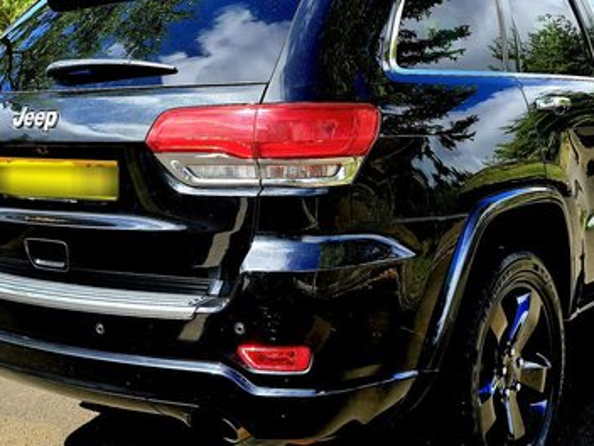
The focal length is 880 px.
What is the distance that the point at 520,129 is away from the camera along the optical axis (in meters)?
2.86

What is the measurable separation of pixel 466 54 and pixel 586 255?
990mm

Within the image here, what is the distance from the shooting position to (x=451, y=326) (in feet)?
8.32

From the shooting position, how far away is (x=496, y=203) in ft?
8.74

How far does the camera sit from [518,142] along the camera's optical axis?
2.84 meters

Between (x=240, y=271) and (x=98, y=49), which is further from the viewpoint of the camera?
(x=98, y=49)

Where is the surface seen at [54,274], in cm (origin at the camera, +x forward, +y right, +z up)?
(266, -72, -15)

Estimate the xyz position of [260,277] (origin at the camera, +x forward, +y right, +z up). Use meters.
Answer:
(2.24, -0.09, -0.14)

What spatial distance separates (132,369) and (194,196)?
1.68ft

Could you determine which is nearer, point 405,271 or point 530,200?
point 405,271

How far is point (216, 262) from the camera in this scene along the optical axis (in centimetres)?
233

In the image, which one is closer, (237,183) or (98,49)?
(237,183)

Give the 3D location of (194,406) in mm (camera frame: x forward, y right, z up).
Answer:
(2365, -268, -481)

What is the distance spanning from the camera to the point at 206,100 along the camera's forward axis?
2.32m

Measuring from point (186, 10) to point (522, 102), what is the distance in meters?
1.15

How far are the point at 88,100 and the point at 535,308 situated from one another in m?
1.61

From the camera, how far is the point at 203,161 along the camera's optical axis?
2.31 m

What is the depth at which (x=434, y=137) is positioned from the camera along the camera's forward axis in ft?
8.22

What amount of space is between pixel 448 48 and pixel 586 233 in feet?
3.27

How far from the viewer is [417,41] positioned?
264 cm

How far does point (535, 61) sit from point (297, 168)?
4.44 feet
